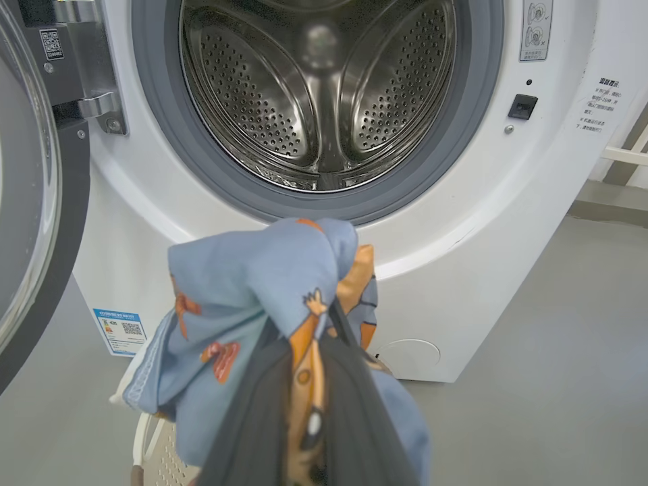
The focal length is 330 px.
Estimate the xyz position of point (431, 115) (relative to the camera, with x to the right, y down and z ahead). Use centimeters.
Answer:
(11.6, -13.6, 35.3)

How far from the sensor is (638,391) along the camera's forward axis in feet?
2.05

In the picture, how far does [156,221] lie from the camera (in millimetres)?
374

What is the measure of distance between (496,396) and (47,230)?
66.4 cm

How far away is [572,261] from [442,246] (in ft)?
2.62

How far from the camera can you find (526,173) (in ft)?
1.14

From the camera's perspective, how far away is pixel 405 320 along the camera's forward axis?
48.0 centimetres

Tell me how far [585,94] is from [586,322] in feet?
2.20

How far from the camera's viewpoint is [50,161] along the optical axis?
0.17m

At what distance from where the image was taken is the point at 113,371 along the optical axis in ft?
1.79

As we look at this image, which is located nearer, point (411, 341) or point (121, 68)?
point (121, 68)

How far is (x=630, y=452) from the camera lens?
52.5cm

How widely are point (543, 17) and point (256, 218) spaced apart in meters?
0.34

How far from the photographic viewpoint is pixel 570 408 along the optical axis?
1.895 ft

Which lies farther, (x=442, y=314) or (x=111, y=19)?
(x=442, y=314)

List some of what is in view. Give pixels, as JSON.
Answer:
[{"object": "steel drum", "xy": [316, 88]}]

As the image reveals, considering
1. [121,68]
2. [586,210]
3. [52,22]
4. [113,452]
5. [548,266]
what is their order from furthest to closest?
[586,210] → [548,266] → [113,452] → [121,68] → [52,22]

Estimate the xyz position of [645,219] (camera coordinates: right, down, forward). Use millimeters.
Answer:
(1201, -86, 1212)
